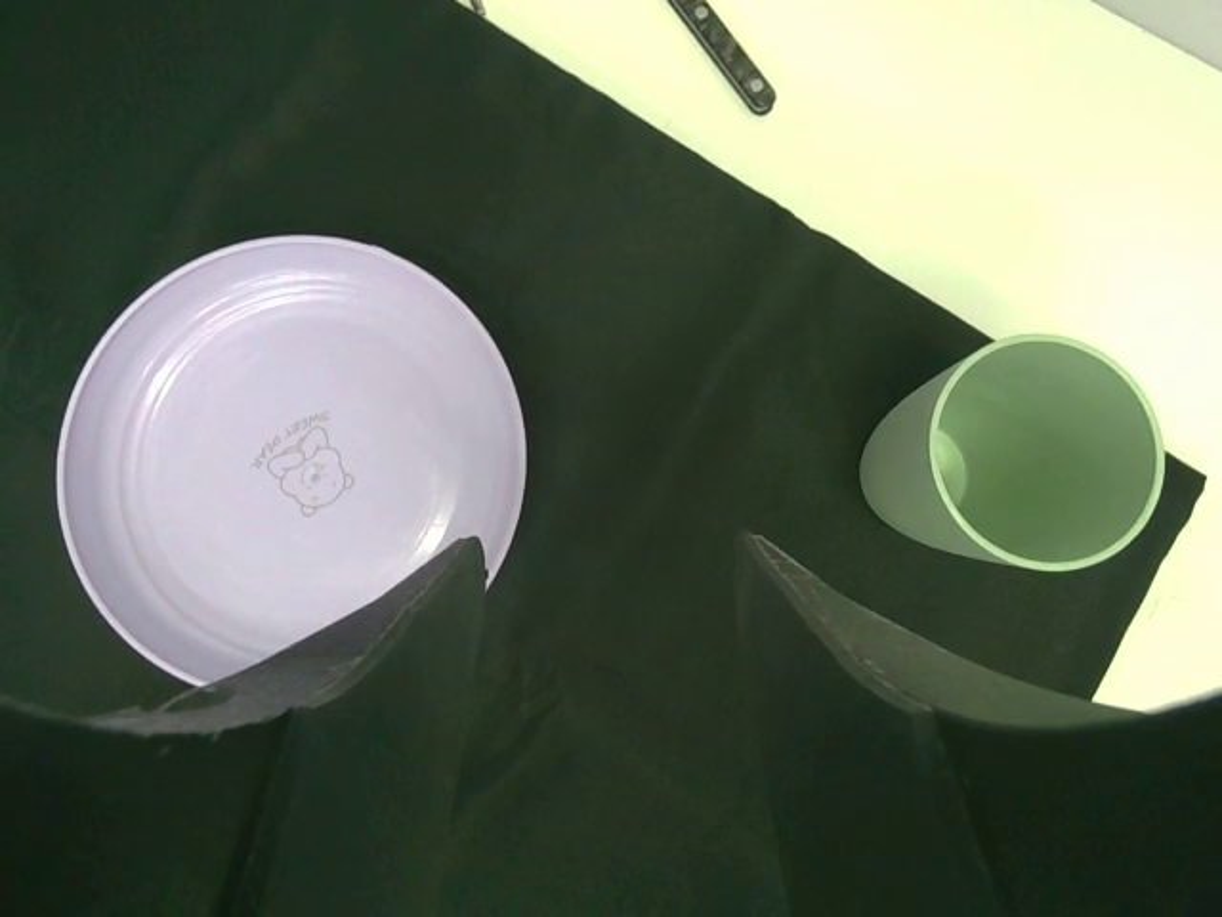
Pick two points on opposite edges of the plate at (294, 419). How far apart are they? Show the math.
True size ≈ 19.7 cm
Edges: (62, 523), (500, 359)
Size in pixels = √((500 − 62)² + (523 − 359)²) = 468 px
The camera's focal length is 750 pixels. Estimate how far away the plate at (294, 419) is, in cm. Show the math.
Distance = focal length × true size ÷ size in pixels = 750 × 19.7 ÷ 468 = 31.6 cm
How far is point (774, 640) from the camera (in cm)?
11.5
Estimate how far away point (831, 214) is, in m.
0.354
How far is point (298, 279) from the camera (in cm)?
33.1
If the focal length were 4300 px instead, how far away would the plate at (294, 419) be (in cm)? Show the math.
Distance = focal length × true size ÷ size in pixels = 4300 × 19.7 ÷ 468 = 181.0 cm
